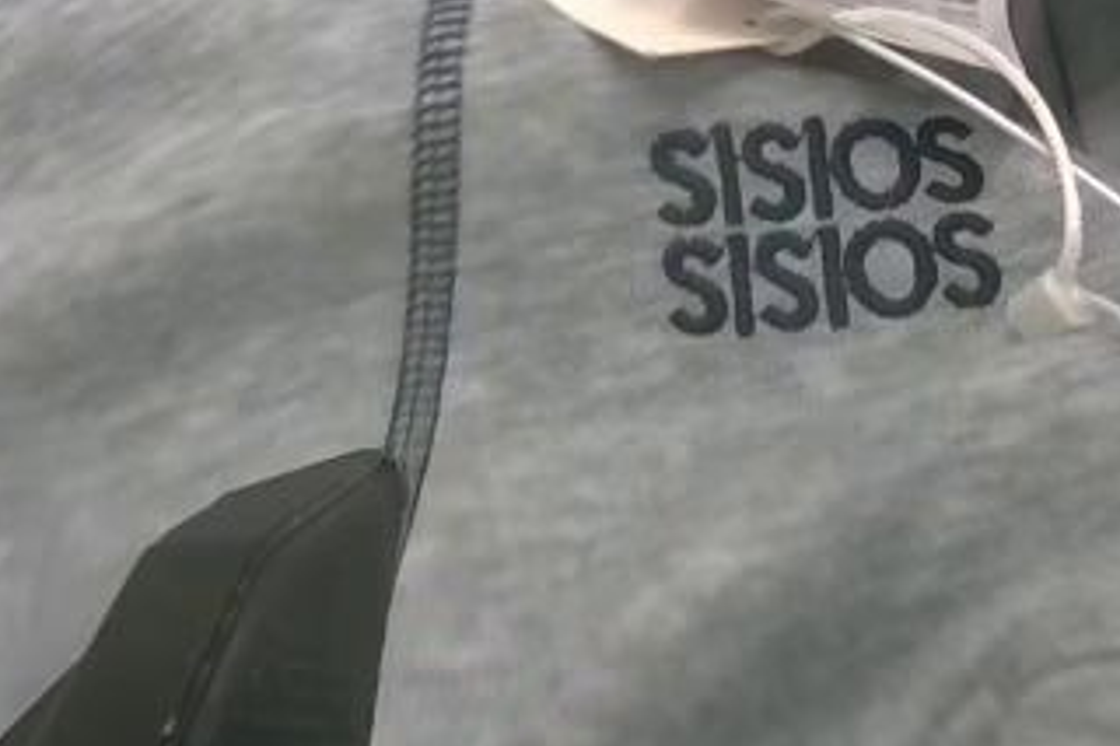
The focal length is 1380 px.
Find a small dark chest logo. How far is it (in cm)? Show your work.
Location: (799, 239)
Edges: (672, 235), (972, 210)
Span in pixels = sqrt((972 - 672)**2 + (235 - 210)**2) = 301 px
True span ~ 3.6 cm
Depth = focal length * true span / span in pixels = 1380 * 3.6 / 301 = 16.5 cm
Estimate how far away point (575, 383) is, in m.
0.159
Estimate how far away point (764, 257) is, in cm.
16.4
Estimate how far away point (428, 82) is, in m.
0.171
